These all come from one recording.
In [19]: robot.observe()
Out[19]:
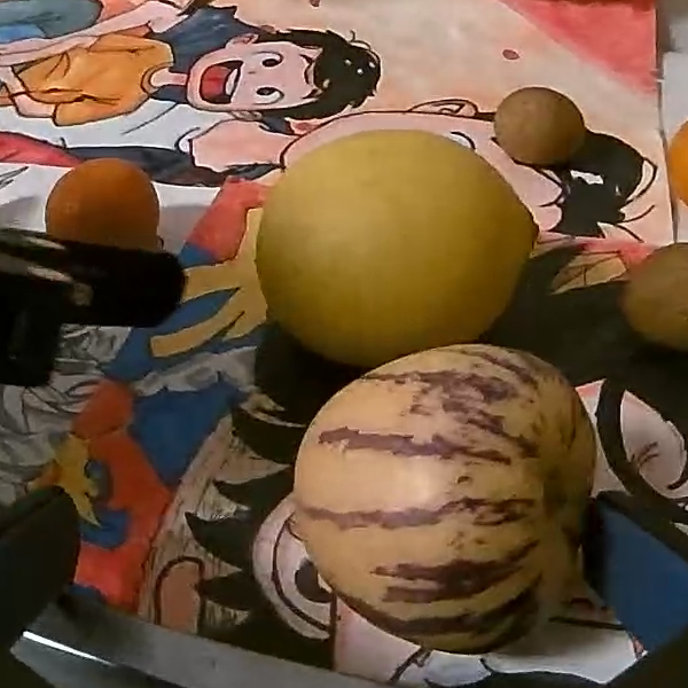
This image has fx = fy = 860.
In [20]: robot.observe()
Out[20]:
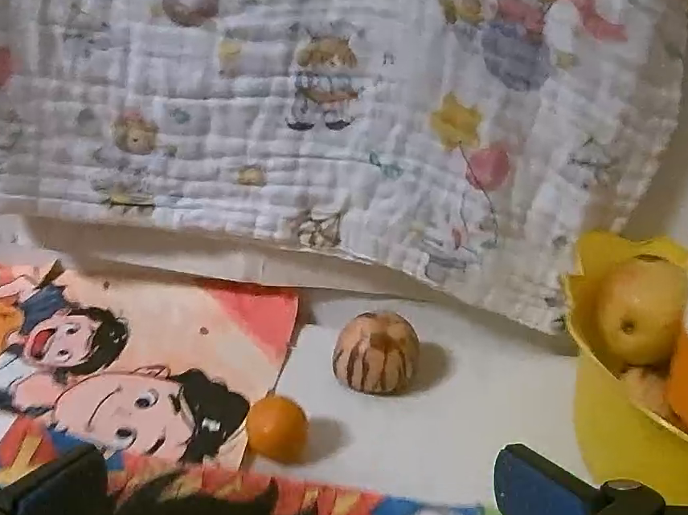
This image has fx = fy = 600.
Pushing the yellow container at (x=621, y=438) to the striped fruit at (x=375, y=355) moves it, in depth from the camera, farther
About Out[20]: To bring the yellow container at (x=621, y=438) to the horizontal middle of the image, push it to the left.
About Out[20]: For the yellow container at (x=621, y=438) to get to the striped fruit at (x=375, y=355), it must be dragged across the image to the left.
